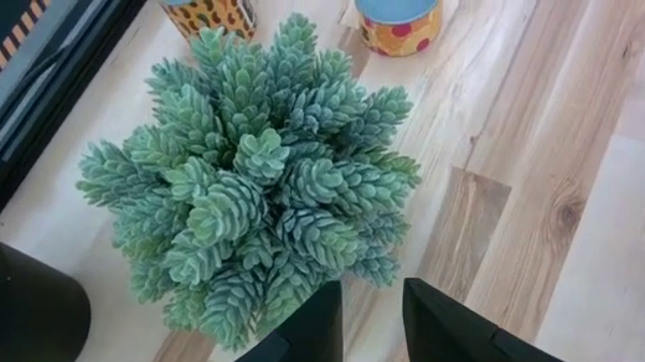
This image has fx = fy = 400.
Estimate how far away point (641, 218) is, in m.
0.240
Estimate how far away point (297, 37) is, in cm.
18.0
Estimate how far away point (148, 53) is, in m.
0.352
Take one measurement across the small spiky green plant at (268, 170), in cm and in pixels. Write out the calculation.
Actual size ≈ 13.9 cm
Endpoints: (121, 250), (405, 98)
Size in pixels = √((405 − 121)² + (250 − 98)²) = 322 px
